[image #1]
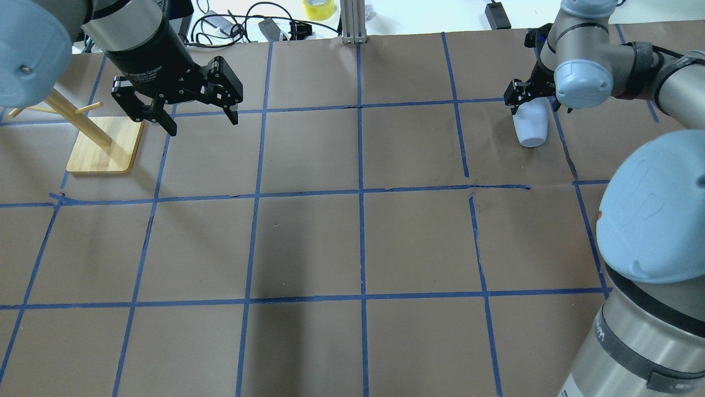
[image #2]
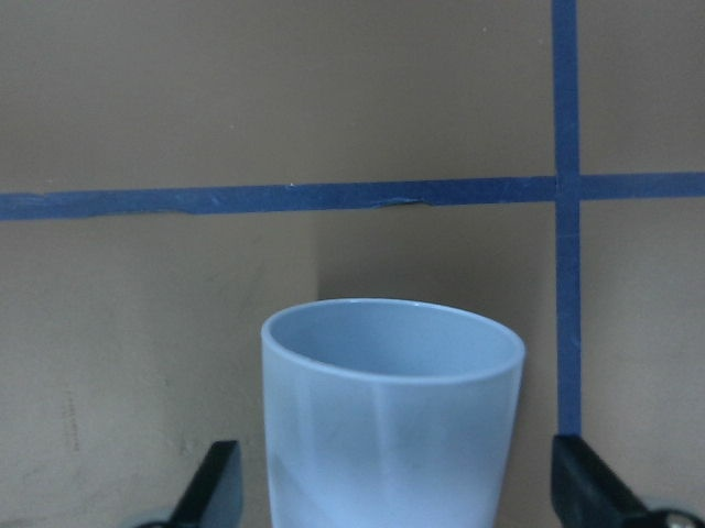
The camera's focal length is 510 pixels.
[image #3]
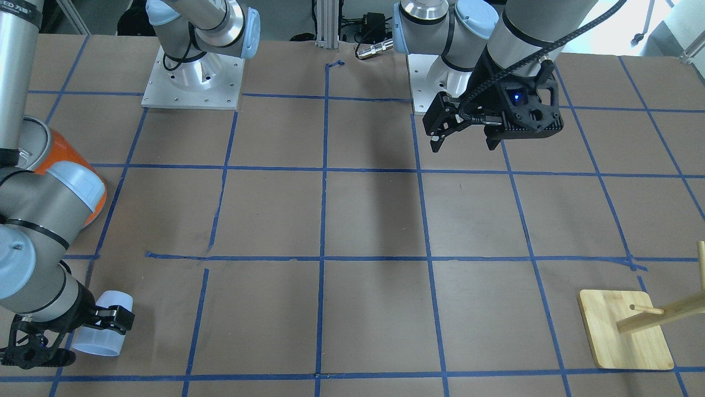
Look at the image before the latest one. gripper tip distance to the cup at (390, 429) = 0.02 metres
